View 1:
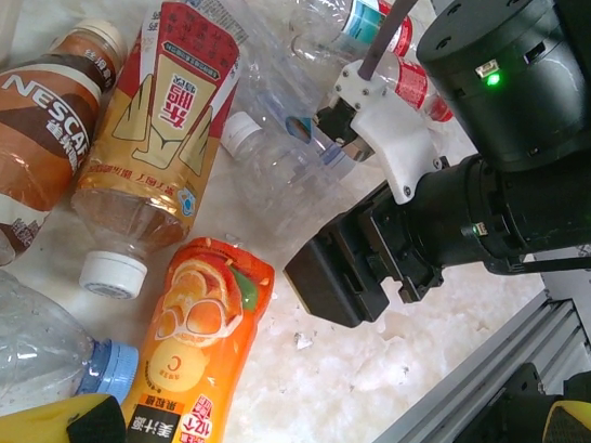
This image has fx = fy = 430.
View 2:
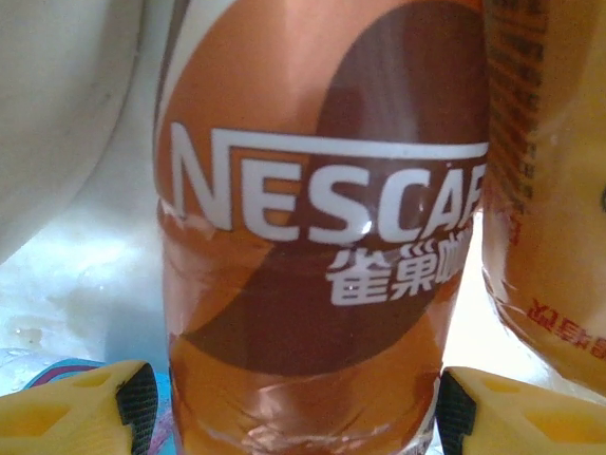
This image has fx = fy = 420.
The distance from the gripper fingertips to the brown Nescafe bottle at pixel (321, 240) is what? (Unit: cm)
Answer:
6 centimeters away.
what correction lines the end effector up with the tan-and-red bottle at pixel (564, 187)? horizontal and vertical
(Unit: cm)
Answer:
Needs 3 centimeters right and 5 centimeters up to point at the tan-and-red bottle at pixel (564, 187).
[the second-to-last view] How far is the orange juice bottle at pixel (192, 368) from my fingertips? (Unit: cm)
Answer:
14 centimeters from the fingertips.
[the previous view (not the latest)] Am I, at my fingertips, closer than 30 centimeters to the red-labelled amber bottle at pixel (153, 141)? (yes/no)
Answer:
Yes
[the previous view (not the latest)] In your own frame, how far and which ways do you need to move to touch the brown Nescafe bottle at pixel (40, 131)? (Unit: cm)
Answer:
Roughly 14 centimeters left, 4 centimeters up and 14 centimeters forward.
